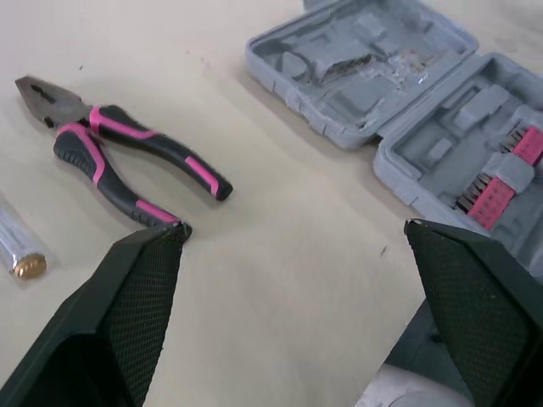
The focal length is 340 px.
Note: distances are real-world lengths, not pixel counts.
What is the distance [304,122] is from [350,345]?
15.7 centimetres

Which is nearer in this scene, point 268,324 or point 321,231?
point 268,324

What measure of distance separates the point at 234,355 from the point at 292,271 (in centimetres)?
5.4

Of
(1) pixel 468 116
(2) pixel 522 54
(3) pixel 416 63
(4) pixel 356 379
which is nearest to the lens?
(4) pixel 356 379

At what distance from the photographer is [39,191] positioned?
7.89 inches

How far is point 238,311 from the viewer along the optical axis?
6.97 inches

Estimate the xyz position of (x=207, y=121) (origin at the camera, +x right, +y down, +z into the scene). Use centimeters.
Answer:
(-4.4, -5.9, 24.3)

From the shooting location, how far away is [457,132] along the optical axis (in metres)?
0.252

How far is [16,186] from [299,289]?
17.8 cm

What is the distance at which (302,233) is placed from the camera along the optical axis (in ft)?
0.676

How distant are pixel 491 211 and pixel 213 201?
0.172 m

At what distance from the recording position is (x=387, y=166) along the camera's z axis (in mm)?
213

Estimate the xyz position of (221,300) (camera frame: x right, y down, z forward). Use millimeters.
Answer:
(-25, 51, 179)

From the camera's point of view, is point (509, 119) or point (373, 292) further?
point (509, 119)

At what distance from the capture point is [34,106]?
225 millimetres

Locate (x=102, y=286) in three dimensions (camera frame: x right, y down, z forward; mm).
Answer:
(-32, 16, 64)

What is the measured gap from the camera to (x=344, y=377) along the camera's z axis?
165 millimetres

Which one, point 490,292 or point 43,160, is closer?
point 490,292

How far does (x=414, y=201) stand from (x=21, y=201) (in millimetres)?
236

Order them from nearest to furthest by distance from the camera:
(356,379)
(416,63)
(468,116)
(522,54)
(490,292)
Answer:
(490,292), (356,379), (468,116), (416,63), (522,54)

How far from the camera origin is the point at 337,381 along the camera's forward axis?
0.163 metres

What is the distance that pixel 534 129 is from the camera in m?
0.256
